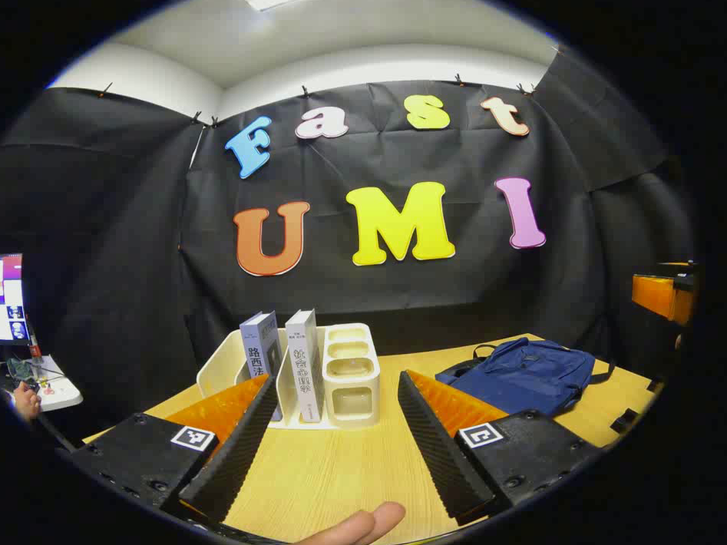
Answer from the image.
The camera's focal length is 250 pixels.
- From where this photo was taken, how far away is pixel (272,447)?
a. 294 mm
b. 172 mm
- a
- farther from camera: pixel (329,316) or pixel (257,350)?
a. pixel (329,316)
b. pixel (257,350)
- a
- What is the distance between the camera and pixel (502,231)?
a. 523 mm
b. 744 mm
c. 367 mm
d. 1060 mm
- b
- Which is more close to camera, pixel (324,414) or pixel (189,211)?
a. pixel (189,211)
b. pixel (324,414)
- b
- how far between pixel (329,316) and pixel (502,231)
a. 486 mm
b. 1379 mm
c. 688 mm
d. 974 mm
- c
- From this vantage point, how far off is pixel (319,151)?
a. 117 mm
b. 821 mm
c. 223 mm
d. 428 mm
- b
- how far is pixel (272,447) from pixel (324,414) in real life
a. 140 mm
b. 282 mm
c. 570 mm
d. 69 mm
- a
